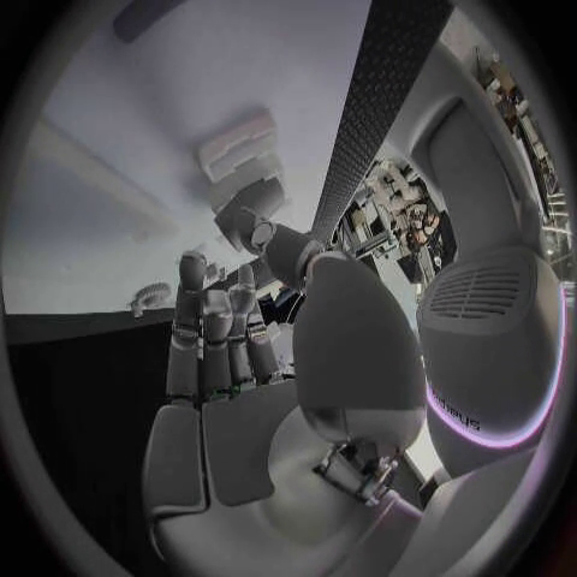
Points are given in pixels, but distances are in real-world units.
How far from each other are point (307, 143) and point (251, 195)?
2.57 inches

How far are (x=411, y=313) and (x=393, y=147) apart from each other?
3.270 meters

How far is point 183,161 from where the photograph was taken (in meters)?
0.086

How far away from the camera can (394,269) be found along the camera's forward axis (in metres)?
2.525

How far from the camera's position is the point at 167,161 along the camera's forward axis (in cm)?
7.9

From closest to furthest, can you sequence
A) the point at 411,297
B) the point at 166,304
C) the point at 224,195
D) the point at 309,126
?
1. the point at 309,126
2. the point at 224,195
3. the point at 166,304
4. the point at 411,297

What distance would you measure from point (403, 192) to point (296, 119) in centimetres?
219.6

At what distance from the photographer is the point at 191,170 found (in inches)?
3.80

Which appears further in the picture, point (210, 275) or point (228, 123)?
point (210, 275)

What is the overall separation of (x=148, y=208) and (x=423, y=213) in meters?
2.754

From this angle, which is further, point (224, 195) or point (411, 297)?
point (411, 297)

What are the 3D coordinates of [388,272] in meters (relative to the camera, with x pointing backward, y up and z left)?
(-2.549, 0.218, -1.883)

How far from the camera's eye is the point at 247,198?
0.125 meters

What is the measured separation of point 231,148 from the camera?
97 mm

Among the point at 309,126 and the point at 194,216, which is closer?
the point at 309,126

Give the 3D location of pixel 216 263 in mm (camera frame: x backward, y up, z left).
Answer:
(-268, 33, 117)

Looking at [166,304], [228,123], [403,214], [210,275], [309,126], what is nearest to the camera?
[228,123]

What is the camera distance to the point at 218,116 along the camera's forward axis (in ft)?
0.237

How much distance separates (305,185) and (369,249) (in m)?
1.121

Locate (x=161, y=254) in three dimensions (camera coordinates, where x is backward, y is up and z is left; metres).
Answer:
(-0.160, 0.032, 0.147)

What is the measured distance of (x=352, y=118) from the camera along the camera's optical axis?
0.380 ft

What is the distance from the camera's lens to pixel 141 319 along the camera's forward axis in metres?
0.301

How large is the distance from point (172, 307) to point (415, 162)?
0.589 m
